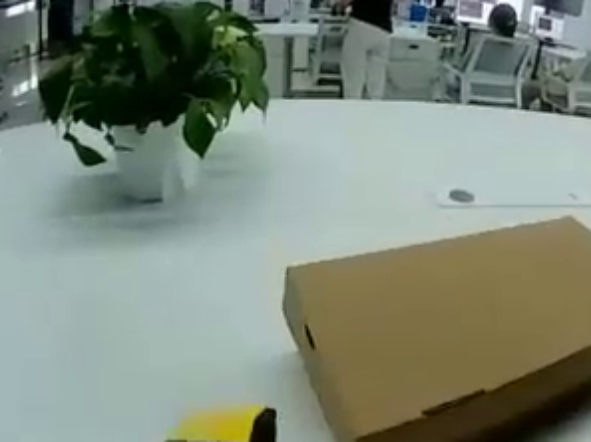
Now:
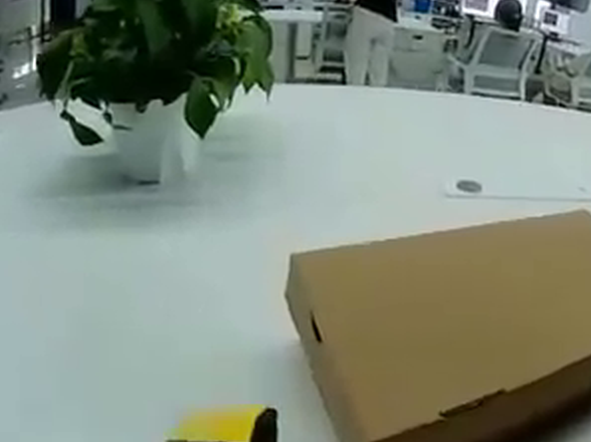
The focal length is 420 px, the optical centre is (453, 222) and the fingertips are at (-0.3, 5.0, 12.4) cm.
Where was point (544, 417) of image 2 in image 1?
[530, 414]
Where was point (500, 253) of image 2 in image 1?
[485, 262]
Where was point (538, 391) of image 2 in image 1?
[520, 390]
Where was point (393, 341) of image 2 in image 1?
[380, 345]
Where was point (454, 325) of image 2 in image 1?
[439, 330]
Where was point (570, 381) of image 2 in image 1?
[553, 380]
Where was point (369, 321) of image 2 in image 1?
[361, 329]
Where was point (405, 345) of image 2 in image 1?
[392, 349]
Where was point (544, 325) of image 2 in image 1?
[525, 328]
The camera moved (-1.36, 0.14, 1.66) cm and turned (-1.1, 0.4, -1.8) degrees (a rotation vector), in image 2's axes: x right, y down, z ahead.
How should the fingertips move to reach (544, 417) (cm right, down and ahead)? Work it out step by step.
In image 1: (530, 414)
Lens distortion: large, but it mostly cancels out here
Corrected for the turn = (530, 414) rotated by (1.1, -0.4, 1.8) degrees = (520, 406)
Parallax in x = 520 − 544 = -24 px
Pixels from centre = 520 − 453 = 67 px
Depth = (focal length × move right − pixels from centre × move ahead) / parallax = (420 × (-1.36) − 67 × 1.66) / (-24) = (-571.2 − 111.22) / (-24) = -682.42 / (-24) = 28.4 cm
Right of the camera ≈ 6.8 cm
Down from the camera ≈ 14.5 cm
From the fingertips = (right, down, depth) − fingertips = (6.8, 14.5, 28.4) − (-0.3, 5.0, 12.4) = (7.1, 9.5, 16.0) cm
Is that point where the fingertips would close? no
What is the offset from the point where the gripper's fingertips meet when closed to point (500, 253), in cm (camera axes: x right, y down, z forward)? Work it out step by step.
In image 1: (485, 262)
Lens distortion: small
Corrected for the turn = (485, 262) rotated by (1.1, -0.4, 1.8) degrees = (481, 255)
Parallax in x = 481 − 500 = -19 px
Pixels from centre = 481 − 453 = 28 px
Depth = (focal length × move right − pixels from centre × move ahead) / parallax = (420 × (-1.36) − 28 × 1.66) / (-19) = (-571.2 − 46.48) / (-19) = -617.68 / (-19) = 32.5 cm
Right of the camera = (x − centre x) × depth / focal length = (500 − 453) × 32.5 / 420 = 3.6 cm
Down from the camera = (y − centre y) × depth / focal length = (253 − 222) × 32.5 / 420 = 2.4 cm
From the fingertips = (right, down, depth) − fingertips = (3.6, 2.4, 32.5) − (-0.3, 5.0, 12.4) = (3.9, -2.6, 20.1) cm
Is that point where the fingertips would close? no
